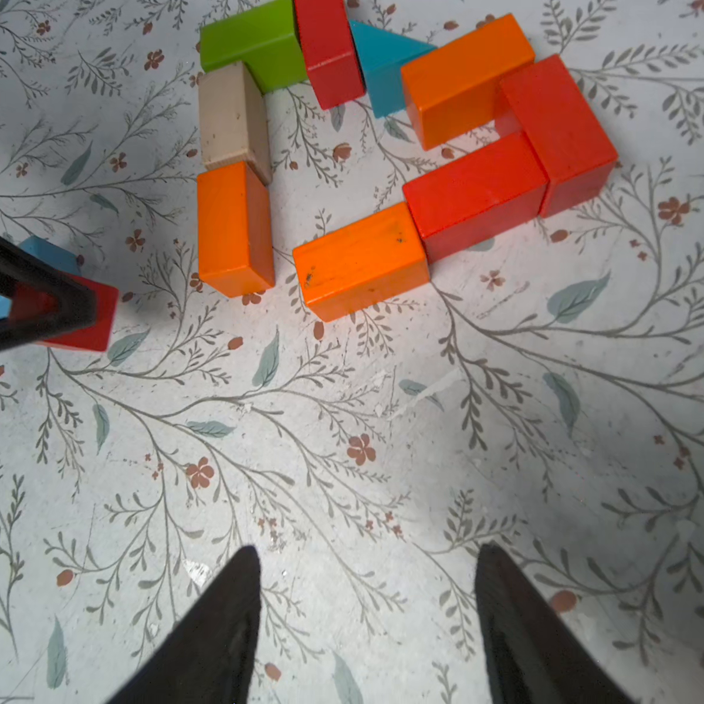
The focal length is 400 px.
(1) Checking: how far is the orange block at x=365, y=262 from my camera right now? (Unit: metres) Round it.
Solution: Maybe 0.18 m.
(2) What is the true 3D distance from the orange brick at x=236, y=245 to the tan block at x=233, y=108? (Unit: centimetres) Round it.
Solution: 8 cm or so.
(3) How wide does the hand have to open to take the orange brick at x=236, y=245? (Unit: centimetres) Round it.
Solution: About 4 cm, judging by the image.
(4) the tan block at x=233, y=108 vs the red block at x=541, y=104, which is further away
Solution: The tan block is the more distant one.
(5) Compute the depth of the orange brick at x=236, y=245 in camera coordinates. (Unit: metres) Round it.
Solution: Maybe 0.20 m.
